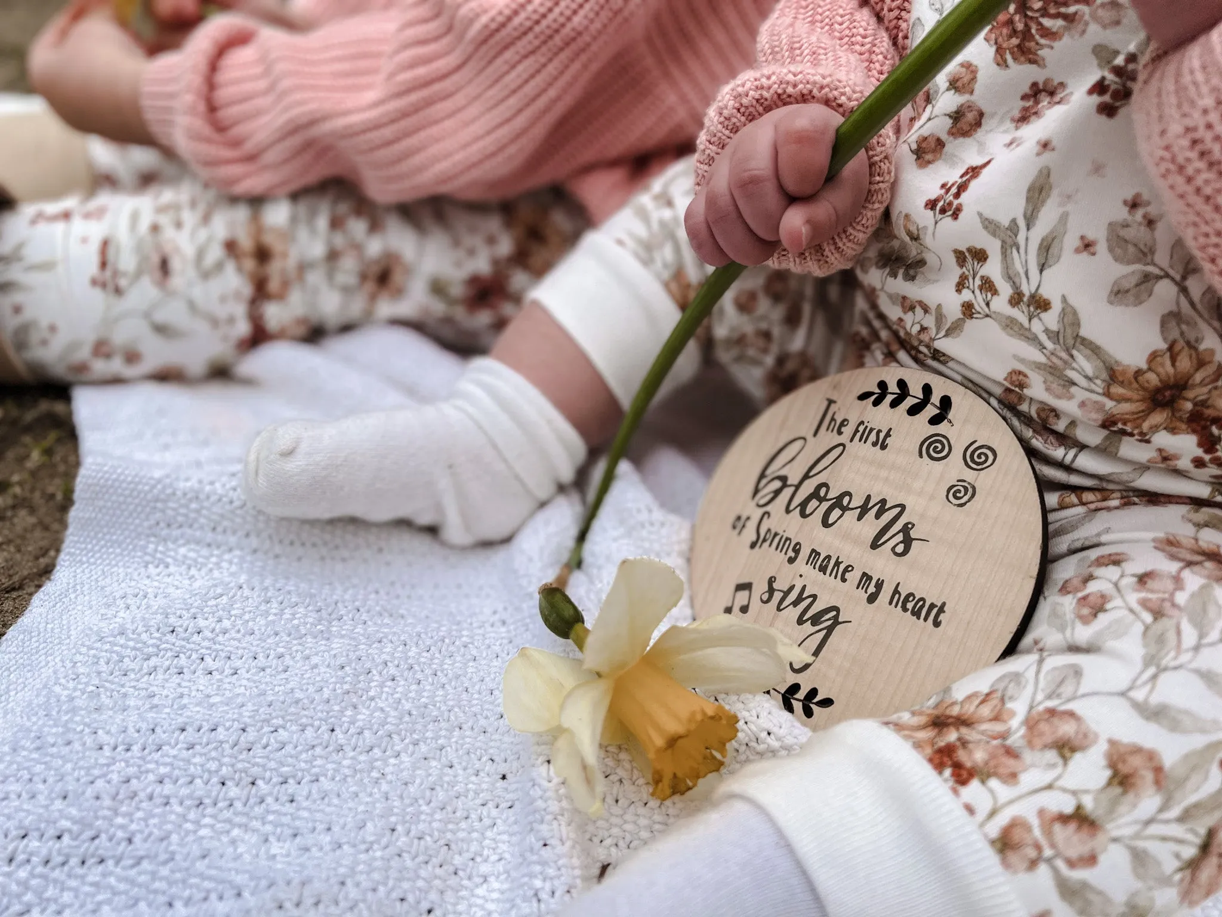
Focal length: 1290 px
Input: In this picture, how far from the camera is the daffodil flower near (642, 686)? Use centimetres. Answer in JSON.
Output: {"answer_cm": 31.0}
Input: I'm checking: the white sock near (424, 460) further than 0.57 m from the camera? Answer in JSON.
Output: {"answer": false}
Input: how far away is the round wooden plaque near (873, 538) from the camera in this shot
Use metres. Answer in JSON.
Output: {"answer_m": 0.350}
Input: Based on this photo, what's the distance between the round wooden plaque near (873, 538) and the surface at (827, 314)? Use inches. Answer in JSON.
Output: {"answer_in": 4.2}
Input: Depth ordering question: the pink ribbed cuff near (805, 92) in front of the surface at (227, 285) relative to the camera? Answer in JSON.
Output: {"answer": true}
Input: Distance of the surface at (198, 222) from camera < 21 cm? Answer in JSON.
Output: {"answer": false}
